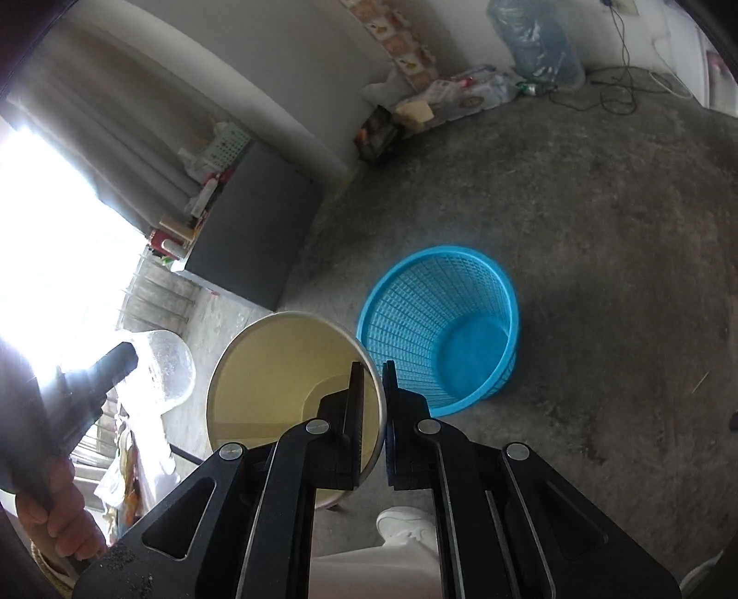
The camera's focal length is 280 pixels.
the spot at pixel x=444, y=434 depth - 7.2 cm
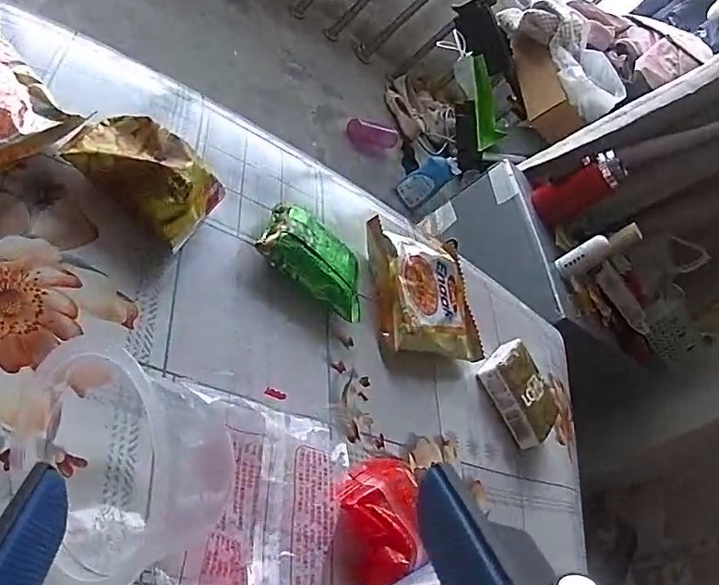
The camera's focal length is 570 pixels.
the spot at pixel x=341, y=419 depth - 31.3 cm
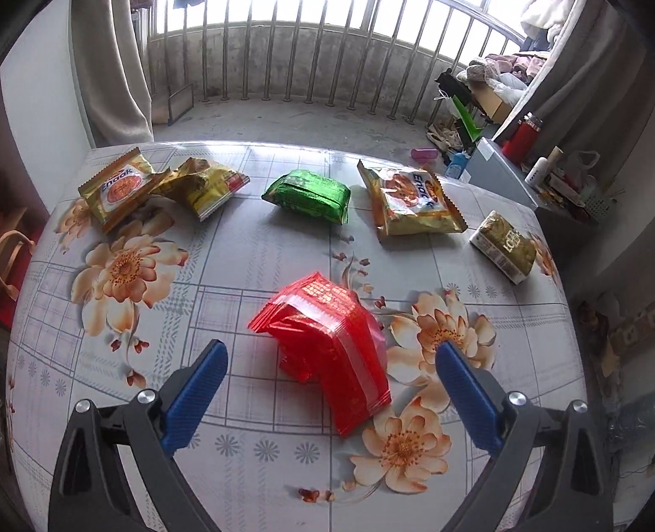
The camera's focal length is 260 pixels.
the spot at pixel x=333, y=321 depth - 14.7 cm
